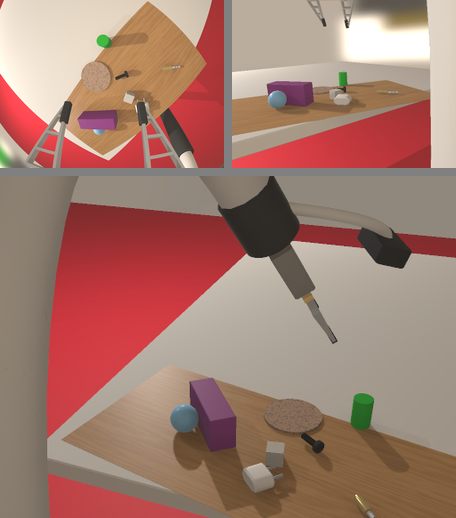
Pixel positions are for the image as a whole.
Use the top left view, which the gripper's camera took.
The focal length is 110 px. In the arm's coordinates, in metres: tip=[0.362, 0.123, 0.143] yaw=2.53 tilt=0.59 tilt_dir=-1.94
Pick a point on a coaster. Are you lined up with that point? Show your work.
Coaster: at (96, 76)
Going straight down, the gripper lands at: (120, 74)
Gap right in the image ≈ -0.071 m
Gap up in the image ≈ -0.008 m
Image right, in the arm's axes = (cos(yaw), sin(yaw)) = (cos(2.53), sin(2.53)) = (-0.819, 0.574)
Image up, in the arm's axes = (-sin(yaw), cos(yaw)) = (-0.574, -0.819)
Move = gap right × image right + gap up × image up = -0.071 × (-0.819, 0.574) + (-0.008) × (-0.574, -0.819) = (0.063, -0.034) m
Goal = tip + move = (0.362, 0.123) + (0.063, -0.034) = (0.425, 0.089) m
Length of the move = √(0.063² + (-0.034)²) = 0.072 m
Lined up (within 0.02 m)? 0.072 ≥ 0.02, so no
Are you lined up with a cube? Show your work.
Cube: at (129, 97)
Going straight down, the gripper lands at: (120, 74)
Gap right in the image ≈ 0.028 m
Gap up in the image ≈ -0.060 m
Image right, in the arm's axes = (cos(yaw), sin(yaw)) = (cos(2.53), sin(2.53)) = (-0.819, 0.574)
Image up, in the arm's axes = (-sin(yaw), cos(yaw)) = (-0.574, -0.819)
Move = gap right × image right + gap up × image up = 0.028 × (-0.819, 0.574) + (-0.060) × (-0.574, -0.819) = (0.012, 0.065) m
Goal = tip + move = (0.362, 0.123) + (0.012, 0.065) = (0.374, 0.188) m
Length of the move = √(0.012² + 0.065²) = 0.066 m
Lined up (within 0.02 m)? 0.066 ≥ 0.02, so no
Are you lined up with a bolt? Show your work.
Bolt: at (122, 75)
Going straight down, the gripper lands at: (120, 74)
Gap right in the image ≈ 0.008 m
Gap up in the image ≈ -0.002 m
Image right, in the arm's axes = (cos(yaw), sin(yaw)) = (cos(2.53), sin(2.53)) = (-0.819, 0.574)
Image up, in the arm's axes = (-sin(yaw), cos(yaw)) = (-0.574, -0.819)
Move = gap right × image right + gap up × image up = 0.008 × (-0.819, 0.574) + (-0.002) × (-0.574, -0.819) = (-0.005, 0.006) m
Goal = tip + move = (0.362, 0.123) + (-0.005, 0.006) = (0.357, 0.129) m
Length of the move = √((-0.005)² + 0.006²) = 0.008 m
Lined up (within 0.02 m)? 0.008 < 0.02, so yes
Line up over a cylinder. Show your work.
Cylinder: at (104, 41)
Going straight down, the gripper lands at: (120, 74)
Gap right in the image ≈ -0.035 m
Gap up in the image ≈ 0.087 m
Image right, in the arm's axes = (cos(yaw), sin(yaw)) = (cos(2.53), sin(2.53)) = (-0.819, 0.574)
Image up, in the arm's axes = (-sin(yaw), cos(yaw)) = (-0.574, -0.819)
Move = gap right × image right + gap up × image up = -0.035 × (-0.819, 0.574) + 0.087 × (-0.574, -0.819) = (-0.021, -0.091) m
Goal = tip + move = (0.362, 0.123) + (-0.021, -0.091) = (0.341, 0.032) m
Length of the move = √((-0.021)² + (-0.091)²) = 0.093 m
Lined up before moving (within 0.02 m)? 0.093 ≥ 0.02, so no
